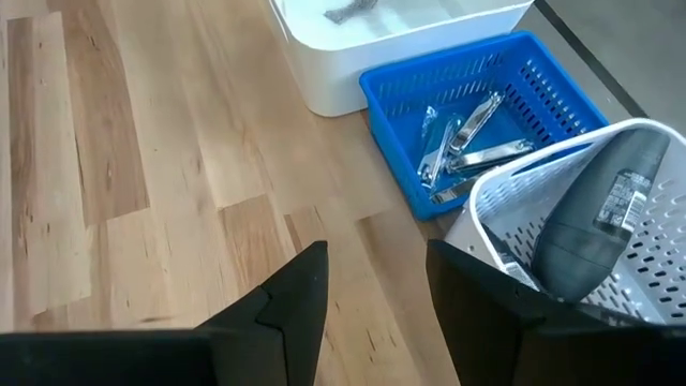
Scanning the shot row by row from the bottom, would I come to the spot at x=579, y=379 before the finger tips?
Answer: yes
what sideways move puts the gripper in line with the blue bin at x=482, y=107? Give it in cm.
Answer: 10 cm right
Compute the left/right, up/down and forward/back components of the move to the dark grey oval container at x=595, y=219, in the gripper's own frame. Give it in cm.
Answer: 13 cm right, 3 cm down, 9 cm forward
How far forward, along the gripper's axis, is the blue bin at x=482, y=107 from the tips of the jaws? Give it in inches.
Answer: 8 in
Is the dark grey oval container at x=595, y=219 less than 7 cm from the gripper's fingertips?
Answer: no
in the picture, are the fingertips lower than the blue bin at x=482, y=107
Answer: yes
